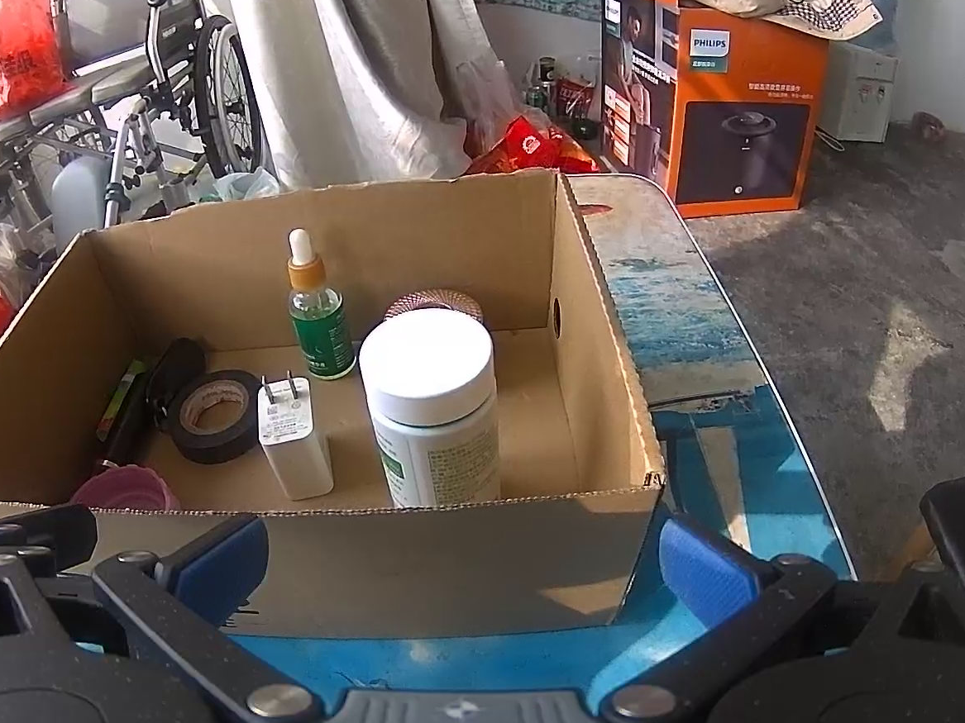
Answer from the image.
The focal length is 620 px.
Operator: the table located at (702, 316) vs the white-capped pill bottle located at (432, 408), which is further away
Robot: The table
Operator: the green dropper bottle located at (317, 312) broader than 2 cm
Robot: Yes
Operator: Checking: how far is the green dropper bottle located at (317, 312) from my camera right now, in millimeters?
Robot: About 363 mm
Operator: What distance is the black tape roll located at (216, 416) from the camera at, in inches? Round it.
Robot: About 15 in
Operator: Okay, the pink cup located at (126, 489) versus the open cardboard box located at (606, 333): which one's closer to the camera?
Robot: The open cardboard box
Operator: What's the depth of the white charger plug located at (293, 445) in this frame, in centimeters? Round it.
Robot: About 30 cm
